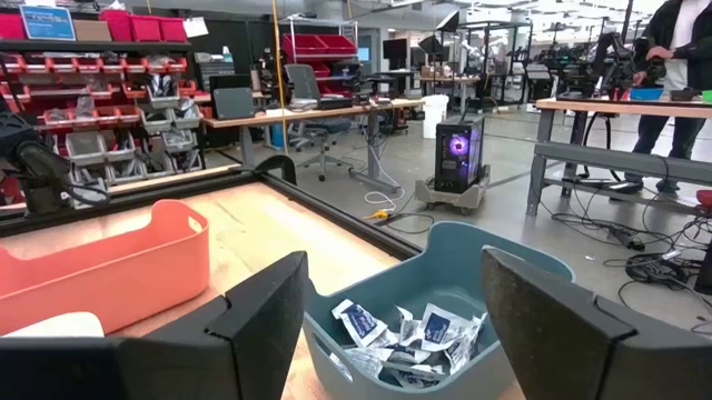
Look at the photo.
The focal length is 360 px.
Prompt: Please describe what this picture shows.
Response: The picture shows a gripper positioned over a blue-green bin of small packets in a workshop with workbenches, shelves of parts, a computer tower and a person standing in the background.

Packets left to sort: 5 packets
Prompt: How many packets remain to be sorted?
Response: 5 packets

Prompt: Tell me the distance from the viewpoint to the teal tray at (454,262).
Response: 14.9 inches

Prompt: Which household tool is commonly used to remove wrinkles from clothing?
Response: An iron

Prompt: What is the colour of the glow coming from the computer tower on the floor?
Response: The glow from the computer tower is purple.

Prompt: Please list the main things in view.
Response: Bins, small packets, gripper jaws, workbenches, a computer tower, office chair, shelving, cables, a standing person

